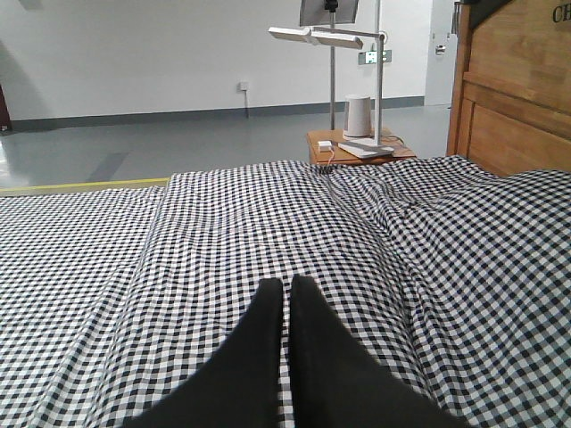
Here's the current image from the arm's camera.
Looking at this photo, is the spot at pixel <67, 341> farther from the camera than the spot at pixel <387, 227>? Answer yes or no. No.
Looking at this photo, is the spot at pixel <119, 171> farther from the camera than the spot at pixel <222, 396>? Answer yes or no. Yes.
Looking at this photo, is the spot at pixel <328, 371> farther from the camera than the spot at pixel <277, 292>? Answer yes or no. No.
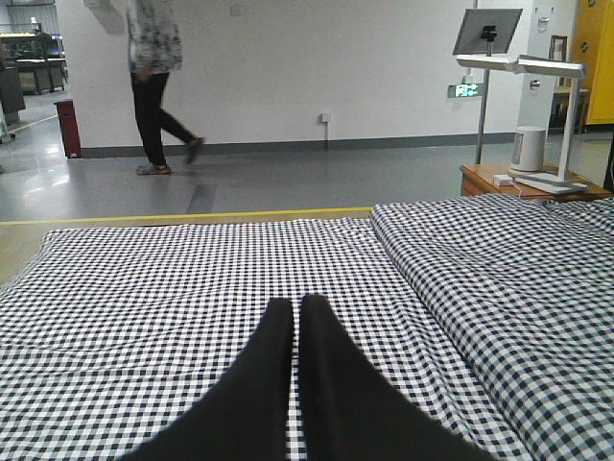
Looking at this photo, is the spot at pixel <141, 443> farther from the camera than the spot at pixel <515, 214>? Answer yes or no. No.
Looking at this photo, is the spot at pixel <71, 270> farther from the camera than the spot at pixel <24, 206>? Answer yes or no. No.
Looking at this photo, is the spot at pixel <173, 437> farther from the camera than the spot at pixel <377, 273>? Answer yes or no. No.
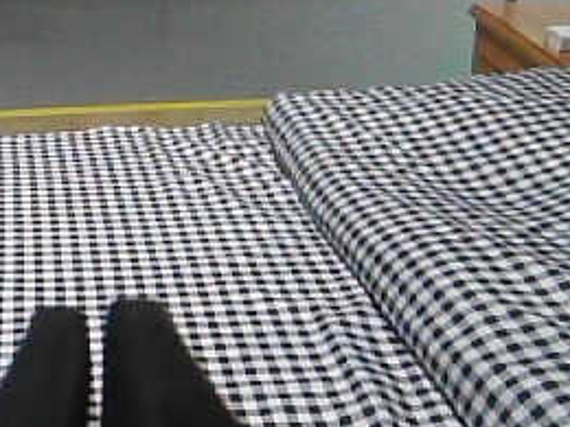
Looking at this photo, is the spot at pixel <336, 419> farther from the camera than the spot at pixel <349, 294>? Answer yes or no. No.
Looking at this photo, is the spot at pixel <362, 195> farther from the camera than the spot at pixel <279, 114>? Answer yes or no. No.
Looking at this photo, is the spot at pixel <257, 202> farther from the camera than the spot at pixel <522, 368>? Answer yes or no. Yes.
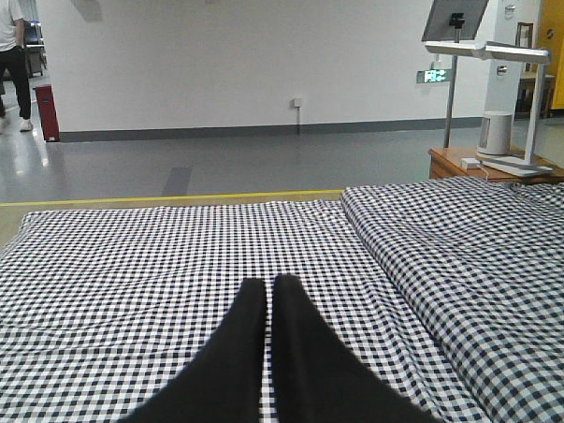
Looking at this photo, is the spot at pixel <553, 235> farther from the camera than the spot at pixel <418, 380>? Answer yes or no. Yes.
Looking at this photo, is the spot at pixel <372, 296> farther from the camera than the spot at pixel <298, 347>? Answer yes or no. Yes.
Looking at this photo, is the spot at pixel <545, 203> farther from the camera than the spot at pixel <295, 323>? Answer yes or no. Yes.
